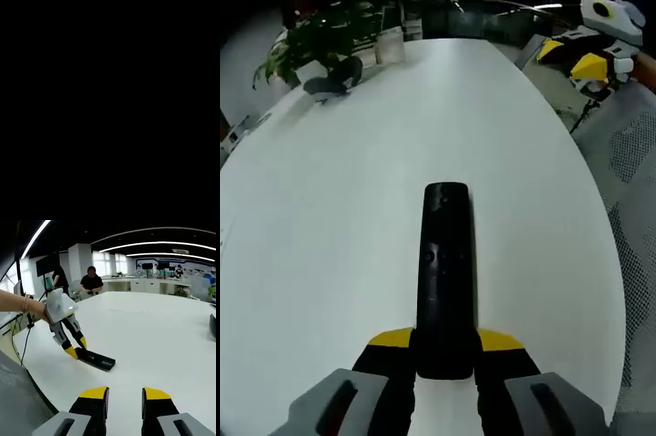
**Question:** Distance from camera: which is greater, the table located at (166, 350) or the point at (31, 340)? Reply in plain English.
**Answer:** The point at (31, 340).

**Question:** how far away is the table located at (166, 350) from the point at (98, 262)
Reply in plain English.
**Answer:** Around 487.4 centimetres.

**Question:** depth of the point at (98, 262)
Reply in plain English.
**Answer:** Roughly 422.1 centimetres.

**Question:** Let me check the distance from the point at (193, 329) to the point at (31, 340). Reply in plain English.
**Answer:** ~78.2 centimetres

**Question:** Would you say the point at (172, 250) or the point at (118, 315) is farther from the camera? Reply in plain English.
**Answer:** It's the point at (172, 250).

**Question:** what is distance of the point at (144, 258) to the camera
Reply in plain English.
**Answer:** Roughly 455.8 centimetres.

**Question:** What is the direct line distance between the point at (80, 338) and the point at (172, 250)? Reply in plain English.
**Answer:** About 554.5 centimetres.

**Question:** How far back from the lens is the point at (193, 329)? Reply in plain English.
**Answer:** Looks like 38.4 centimetres.

